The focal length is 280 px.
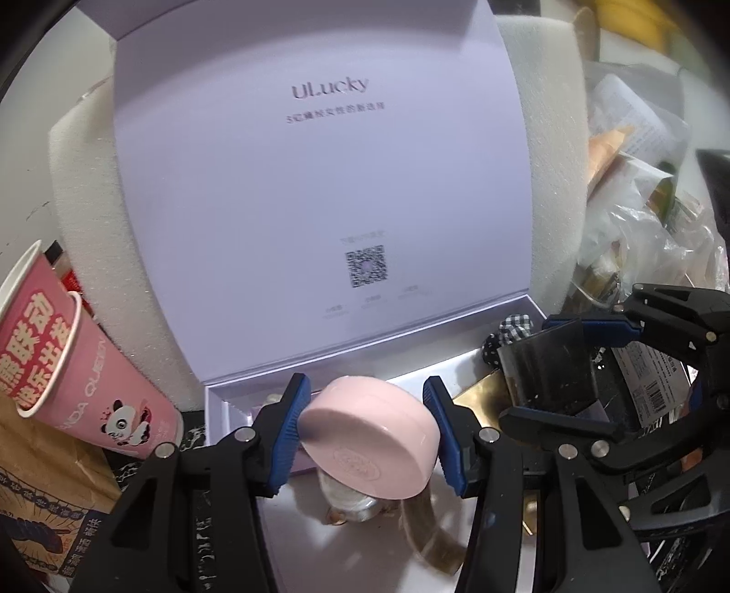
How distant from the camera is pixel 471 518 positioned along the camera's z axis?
5.16 inches

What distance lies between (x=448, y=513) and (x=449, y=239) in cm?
16.6

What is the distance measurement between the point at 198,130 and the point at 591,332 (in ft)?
0.71

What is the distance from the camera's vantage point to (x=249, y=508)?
1.89 inches

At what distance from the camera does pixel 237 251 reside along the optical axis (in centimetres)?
11.9

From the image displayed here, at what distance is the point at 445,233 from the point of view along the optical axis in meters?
0.14

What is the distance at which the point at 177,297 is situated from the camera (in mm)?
119

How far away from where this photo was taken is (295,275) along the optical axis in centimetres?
13.0

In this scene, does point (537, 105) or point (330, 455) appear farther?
point (537, 105)

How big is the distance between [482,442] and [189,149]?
0.16 meters

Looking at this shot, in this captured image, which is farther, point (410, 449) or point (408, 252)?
point (408, 252)

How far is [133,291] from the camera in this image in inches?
4.65

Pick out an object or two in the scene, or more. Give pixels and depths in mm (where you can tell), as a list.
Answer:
- tape roll [351, 501]: 99 mm
- round pink case [369, 440]: 78 mm
- box lid [318, 183]: 115 mm
- brown paper bag [40, 492]

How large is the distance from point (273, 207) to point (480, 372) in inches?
7.05

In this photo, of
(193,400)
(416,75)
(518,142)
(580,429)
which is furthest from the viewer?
(193,400)

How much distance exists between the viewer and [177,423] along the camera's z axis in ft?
0.57

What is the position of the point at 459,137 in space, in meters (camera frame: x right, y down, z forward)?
(0.049, -0.087, 0.118)

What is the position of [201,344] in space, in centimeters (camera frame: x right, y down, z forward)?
(-8.8, 1.9, 13.3)
